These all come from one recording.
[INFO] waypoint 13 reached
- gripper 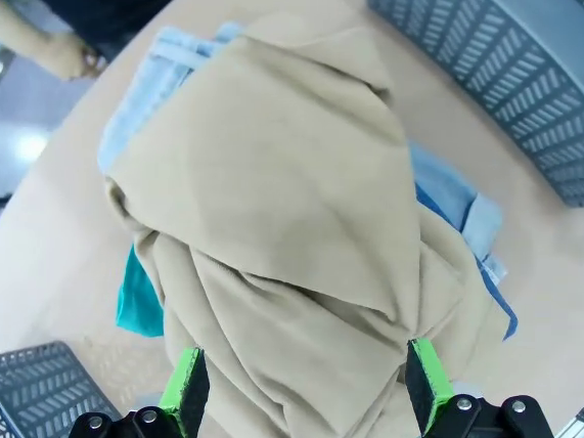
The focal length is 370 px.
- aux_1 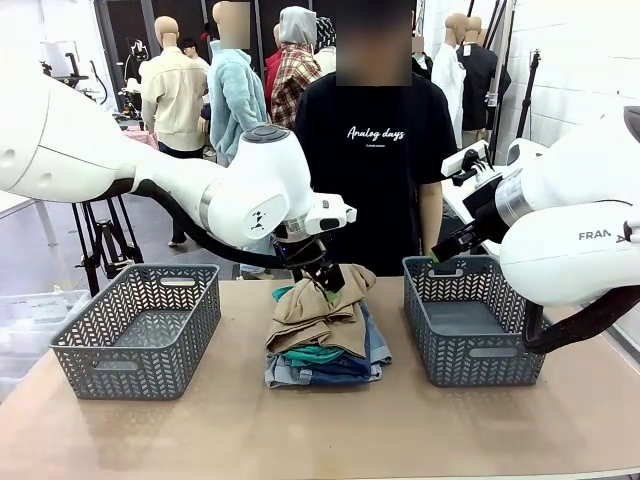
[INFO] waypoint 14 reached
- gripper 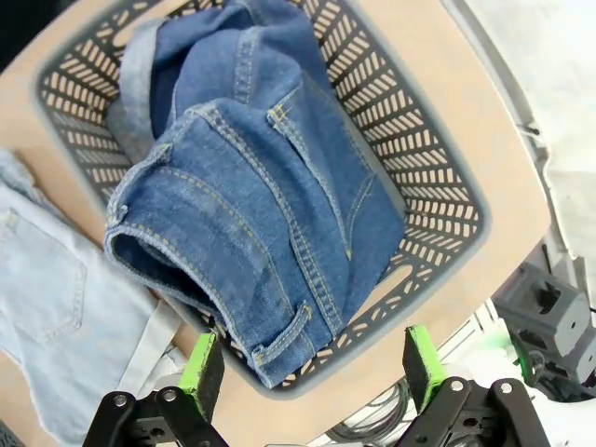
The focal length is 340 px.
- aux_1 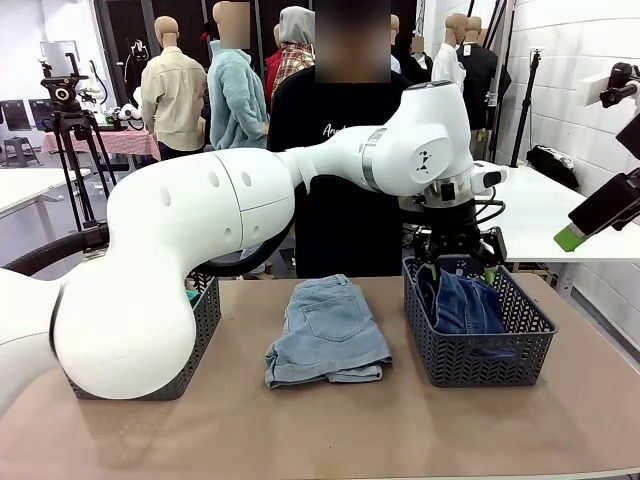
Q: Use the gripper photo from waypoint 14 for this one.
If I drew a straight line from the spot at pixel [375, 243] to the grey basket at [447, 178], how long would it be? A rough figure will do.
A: About 87 mm
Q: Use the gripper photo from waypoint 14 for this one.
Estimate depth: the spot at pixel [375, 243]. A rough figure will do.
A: About 300 mm
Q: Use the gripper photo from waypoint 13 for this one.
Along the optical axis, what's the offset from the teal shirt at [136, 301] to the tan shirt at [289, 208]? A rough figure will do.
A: About -52 mm
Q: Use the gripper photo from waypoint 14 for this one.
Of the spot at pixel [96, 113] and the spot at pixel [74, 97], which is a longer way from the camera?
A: The spot at pixel [96, 113]
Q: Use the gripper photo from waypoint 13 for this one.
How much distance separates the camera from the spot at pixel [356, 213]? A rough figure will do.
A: About 165 mm
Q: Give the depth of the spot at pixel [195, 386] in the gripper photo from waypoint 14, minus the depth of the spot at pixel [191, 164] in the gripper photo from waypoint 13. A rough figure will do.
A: -62 mm
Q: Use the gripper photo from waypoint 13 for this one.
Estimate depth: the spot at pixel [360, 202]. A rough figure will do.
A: About 165 mm
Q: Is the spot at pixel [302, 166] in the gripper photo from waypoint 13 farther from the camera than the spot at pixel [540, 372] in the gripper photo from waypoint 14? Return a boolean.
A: False
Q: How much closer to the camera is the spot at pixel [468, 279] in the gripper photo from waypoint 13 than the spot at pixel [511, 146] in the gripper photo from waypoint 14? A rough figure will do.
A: 184 mm
